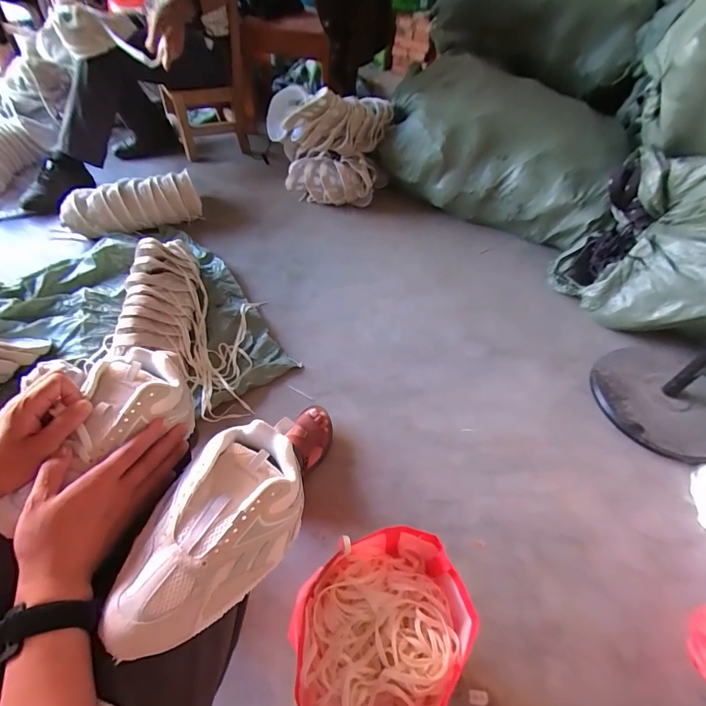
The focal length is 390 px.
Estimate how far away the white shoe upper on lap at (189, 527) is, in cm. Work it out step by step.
Opposite edges: (287, 421), (104, 648)
Actual size: about 30.2 cm
Size in pixels = sqrt((287 - 104)^2 + (648 - 421)^2) = 292 px
Distance from the camera = focal length * actual size / size in pixels = 390 * 30.2 / 292 = 40.3 cm
